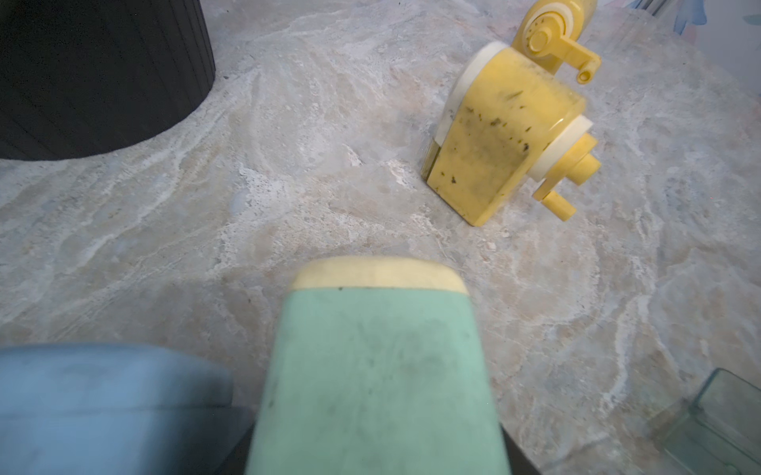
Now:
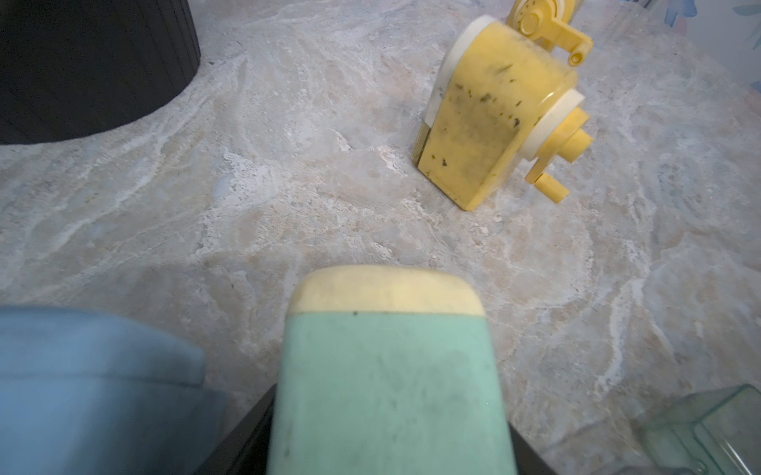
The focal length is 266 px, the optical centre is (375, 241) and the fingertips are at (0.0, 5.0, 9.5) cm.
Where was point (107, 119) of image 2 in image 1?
[127, 135]
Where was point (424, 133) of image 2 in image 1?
[434, 151]
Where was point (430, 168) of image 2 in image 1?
[439, 184]
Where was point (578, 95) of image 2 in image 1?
[586, 122]
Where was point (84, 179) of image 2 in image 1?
[107, 195]
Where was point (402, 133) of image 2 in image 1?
[412, 147]
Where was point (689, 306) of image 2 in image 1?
[695, 323]
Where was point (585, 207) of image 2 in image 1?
[591, 222]
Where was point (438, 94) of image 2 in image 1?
[448, 115]
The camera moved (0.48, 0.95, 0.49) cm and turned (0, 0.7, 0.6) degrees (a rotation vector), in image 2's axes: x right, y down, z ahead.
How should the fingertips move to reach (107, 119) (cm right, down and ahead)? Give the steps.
In image 1: (127, 135)
Lens distortion: small
Without the rotation = (127, 135) rotated by (0, -0.7, -0.6) degrees = (120, 136)
Parallax in y = 136 - 119 = 17 px
Pixels from centre = 136 - 241 = -105 px
Depth = (focal length · move down - pixels from centre · move ahead) / parallax = (266 · 0.95 - (-105) · 0.49) / 17 = (252.7 - (-51.45)) / 17 = 304.15 / 17 = 17.9 cm
Right of the camera ≈ -18.1 cm
Down from the camera ≈ -7.7 cm
From the fingertips = (right, down, depth) - fingertips = (-18.1, -7.7, 17.9) - (0.0, 5.0, 9.5) = (-18.1, -12.7, 8.4) cm
Between the fingers? no
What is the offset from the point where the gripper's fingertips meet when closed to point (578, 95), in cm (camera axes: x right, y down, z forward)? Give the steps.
In image 1: (586, 122)
Lens distortion: small
Without the rotation = (586, 122) rotated by (0, -0.7, -0.6) degrees = (580, 121)
Parallax in y = 121 - 95 = 26 px
Pixels from centre = 121 - 241 = -120 px
Depth = (focal length · move down - pixels from centre · move ahead) / parallax = (266 · 0.95 - (-120) · 0.49) / 26 = (252.7 - (-58.8)) / 26 = 311.5 / 26 = 12.0 cm
Right of the camera ≈ 9.2 cm
Down from the camera ≈ -6.2 cm
From the fingertips = (right, down, depth) - fingertips = (9.2, -6.2, 12.0) - (0.0, 5.0, 9.5) = (9.2, -11.2, 2.5) cm
Between the fingers? no
